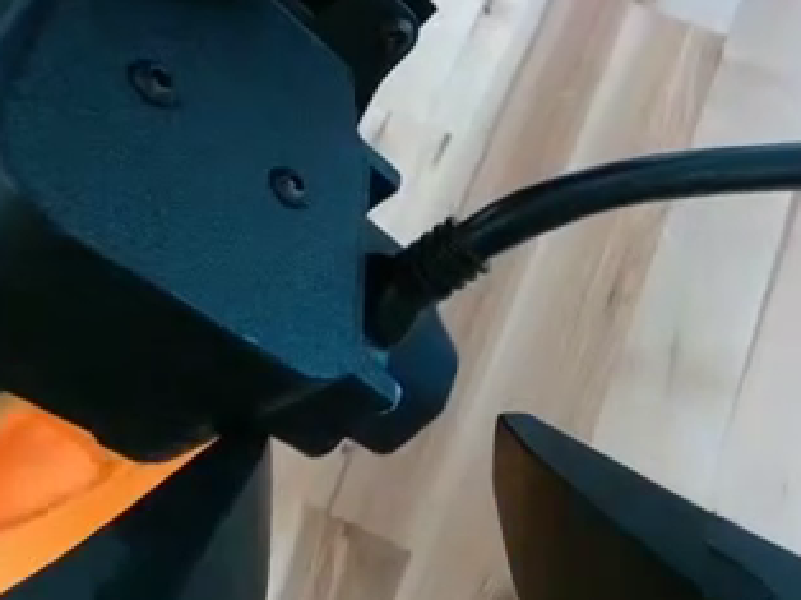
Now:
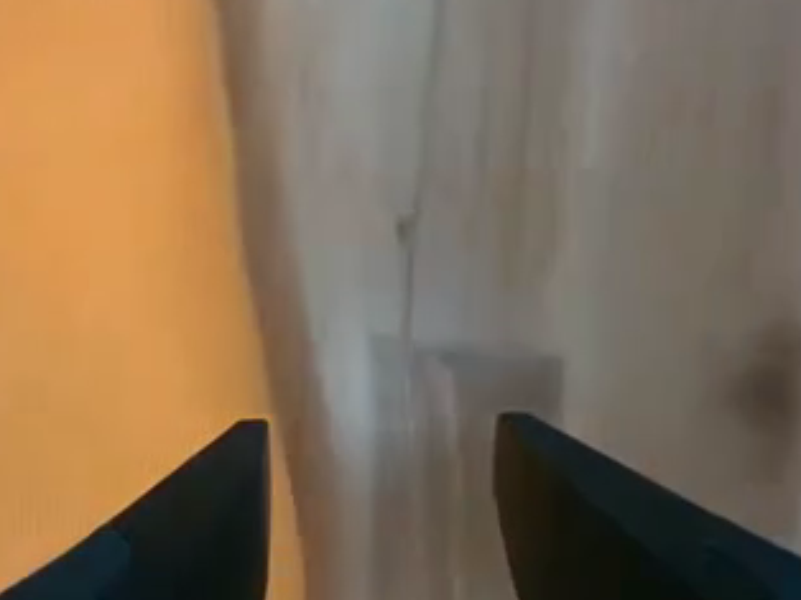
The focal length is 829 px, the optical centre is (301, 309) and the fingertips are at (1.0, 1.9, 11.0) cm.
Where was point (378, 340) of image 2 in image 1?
[310, 511]
